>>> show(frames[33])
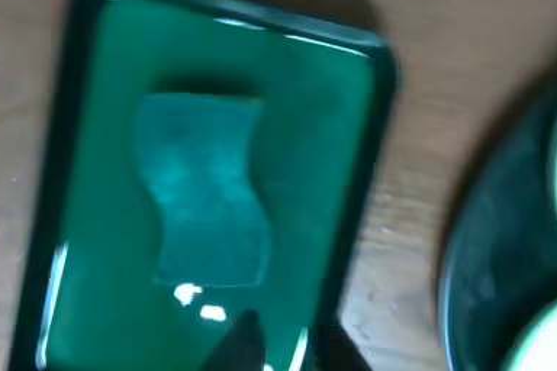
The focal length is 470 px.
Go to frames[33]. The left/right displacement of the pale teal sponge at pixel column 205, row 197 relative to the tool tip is 5 centimeters left.
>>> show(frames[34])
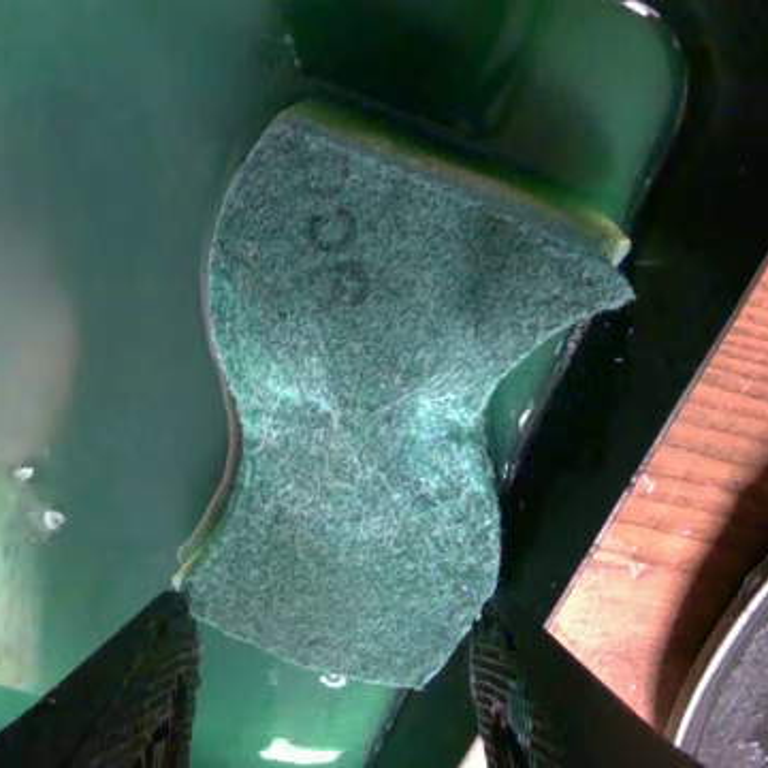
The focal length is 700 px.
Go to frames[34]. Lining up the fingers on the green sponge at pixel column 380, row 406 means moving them 1 centimeter right and 1 centimeter up.
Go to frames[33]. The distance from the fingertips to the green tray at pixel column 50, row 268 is 25 centimeters.
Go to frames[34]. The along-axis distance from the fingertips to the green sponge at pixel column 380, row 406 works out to 4 centimeters.
